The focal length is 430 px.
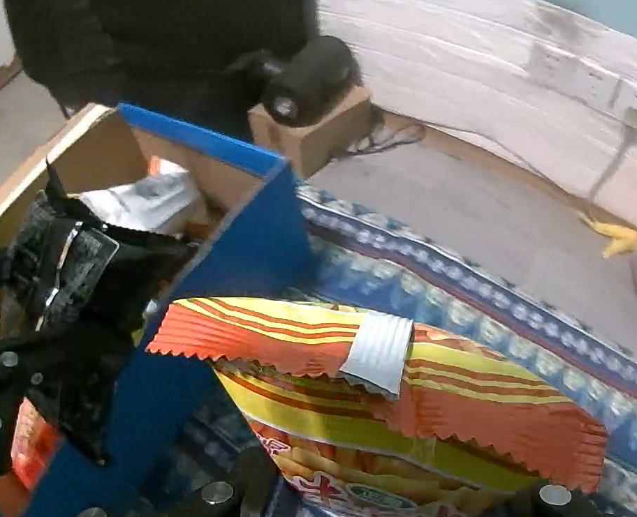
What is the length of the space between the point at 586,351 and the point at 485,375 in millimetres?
252

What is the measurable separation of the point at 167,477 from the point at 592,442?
0.931 feet

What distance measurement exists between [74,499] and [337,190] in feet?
2.60

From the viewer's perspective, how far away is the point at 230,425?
282mm

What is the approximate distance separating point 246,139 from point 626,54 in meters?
0.81

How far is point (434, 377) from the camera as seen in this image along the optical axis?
3.03 inches

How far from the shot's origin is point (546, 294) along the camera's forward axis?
2.339 feet

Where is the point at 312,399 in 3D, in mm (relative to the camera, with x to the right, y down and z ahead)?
(-1, 25, 73)

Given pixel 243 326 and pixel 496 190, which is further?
pixel 496 190

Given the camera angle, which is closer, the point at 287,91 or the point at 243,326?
the point at 243,326

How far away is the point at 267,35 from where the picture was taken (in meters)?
0.84

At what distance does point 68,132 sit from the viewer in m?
0.55

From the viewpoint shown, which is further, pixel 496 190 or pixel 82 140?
pixel 496 190

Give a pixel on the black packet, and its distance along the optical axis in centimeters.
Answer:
[76, 301], 14.1 centimeters

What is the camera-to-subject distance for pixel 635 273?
2.158 feet

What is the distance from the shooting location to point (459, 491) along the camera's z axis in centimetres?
7.4

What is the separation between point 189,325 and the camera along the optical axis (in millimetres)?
85

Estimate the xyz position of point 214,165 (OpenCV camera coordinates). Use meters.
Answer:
(-0.086, -0.076, 0.338)
